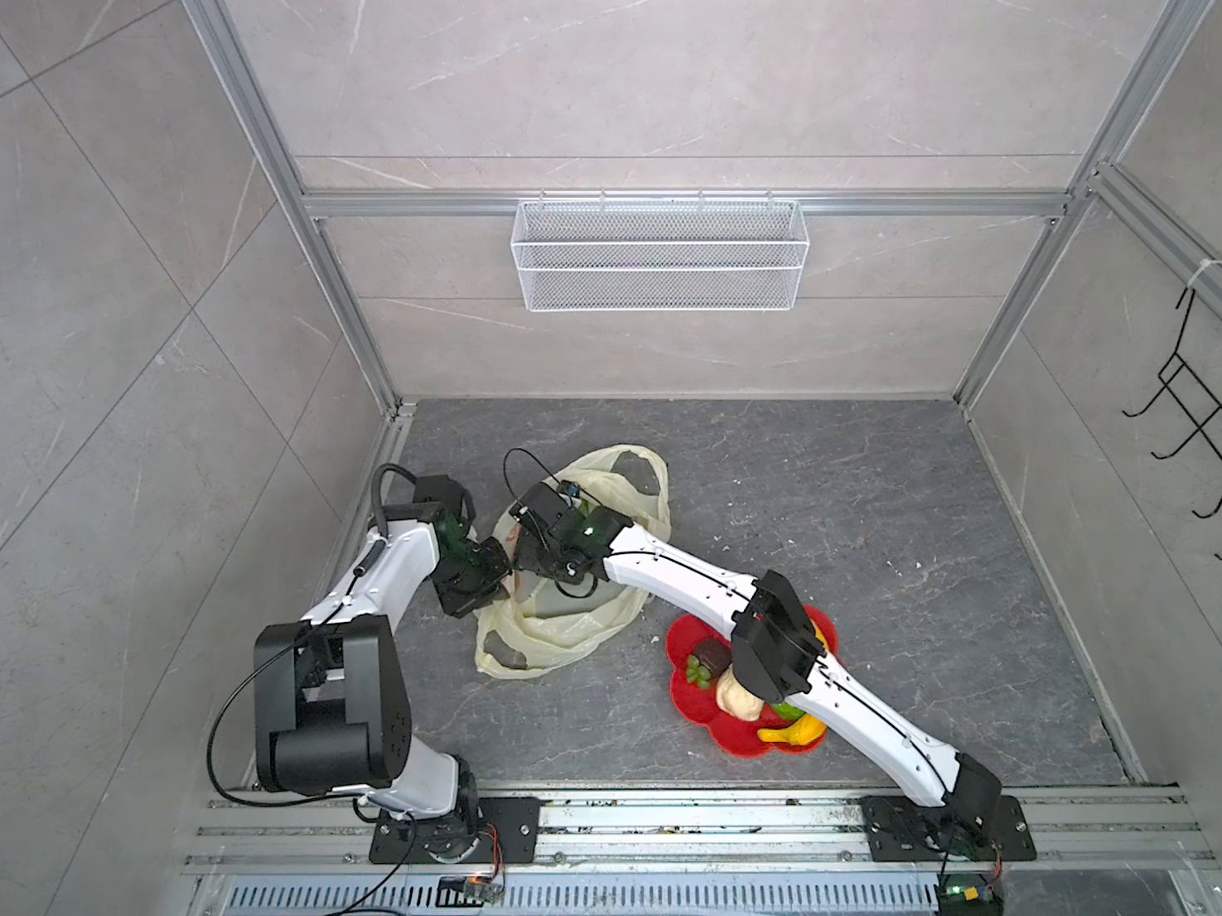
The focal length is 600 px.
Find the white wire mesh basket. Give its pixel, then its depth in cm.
(562, 264), 95.2 cm
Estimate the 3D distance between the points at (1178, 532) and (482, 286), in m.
1.10
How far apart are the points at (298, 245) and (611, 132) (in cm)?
53.0
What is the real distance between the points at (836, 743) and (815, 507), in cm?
38.8
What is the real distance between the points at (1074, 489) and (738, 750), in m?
0.69
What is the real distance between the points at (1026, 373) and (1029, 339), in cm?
6.6
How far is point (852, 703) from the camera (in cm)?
66.6
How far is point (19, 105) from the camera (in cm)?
53.3
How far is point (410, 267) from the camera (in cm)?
103.8
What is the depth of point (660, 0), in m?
0.73
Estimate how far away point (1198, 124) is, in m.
0.75
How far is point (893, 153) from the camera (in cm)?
88.8
